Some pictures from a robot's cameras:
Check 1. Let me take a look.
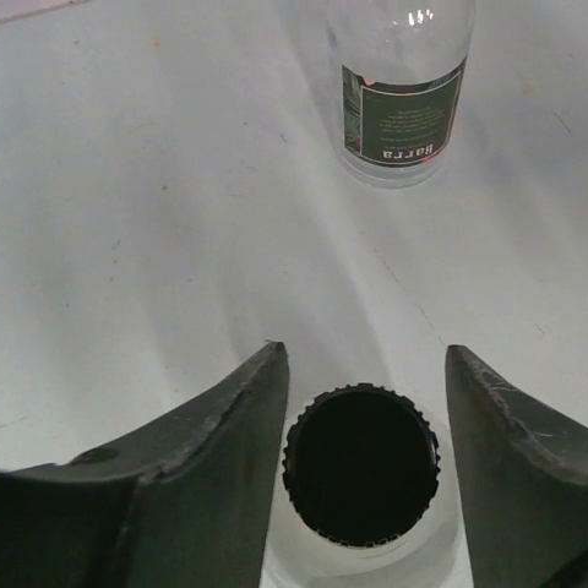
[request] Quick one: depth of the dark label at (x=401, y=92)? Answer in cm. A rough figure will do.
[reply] 33 cm
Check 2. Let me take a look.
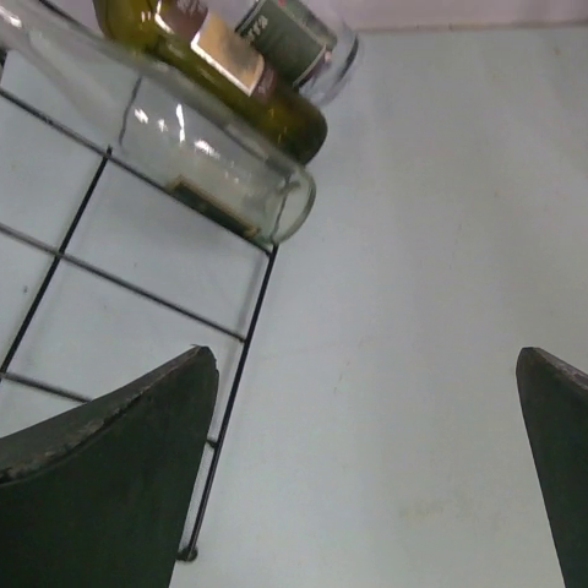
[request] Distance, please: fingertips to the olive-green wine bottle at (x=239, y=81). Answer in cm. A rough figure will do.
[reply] 36 cm
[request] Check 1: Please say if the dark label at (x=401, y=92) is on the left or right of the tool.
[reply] right
